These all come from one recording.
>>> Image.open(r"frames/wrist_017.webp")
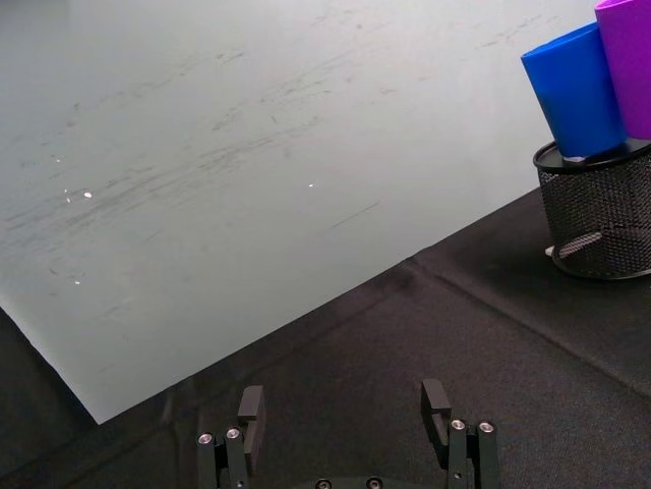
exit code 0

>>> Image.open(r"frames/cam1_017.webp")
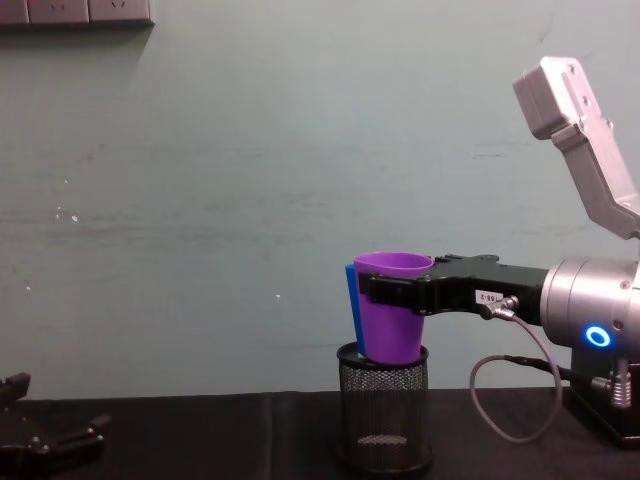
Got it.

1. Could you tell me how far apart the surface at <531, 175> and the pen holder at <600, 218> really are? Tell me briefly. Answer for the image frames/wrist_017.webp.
Best guess: 25.6in.
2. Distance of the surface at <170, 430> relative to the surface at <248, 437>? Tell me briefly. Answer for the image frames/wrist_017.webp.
About 10.1in, straight-line.
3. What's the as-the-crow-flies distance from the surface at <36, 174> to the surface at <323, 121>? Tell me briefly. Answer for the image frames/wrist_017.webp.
I'd say 17.4in.
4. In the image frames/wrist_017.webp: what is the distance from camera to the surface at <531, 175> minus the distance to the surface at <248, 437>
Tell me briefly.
28.6in behind.
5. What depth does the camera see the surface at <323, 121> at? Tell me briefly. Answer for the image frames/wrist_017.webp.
Roughly 27.0in from the viewpoint.
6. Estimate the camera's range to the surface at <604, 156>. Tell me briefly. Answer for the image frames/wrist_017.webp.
I'd estimate 11.0in.
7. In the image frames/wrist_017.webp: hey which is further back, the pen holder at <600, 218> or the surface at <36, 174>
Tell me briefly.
The surface at <36, 174> is the more distant one.
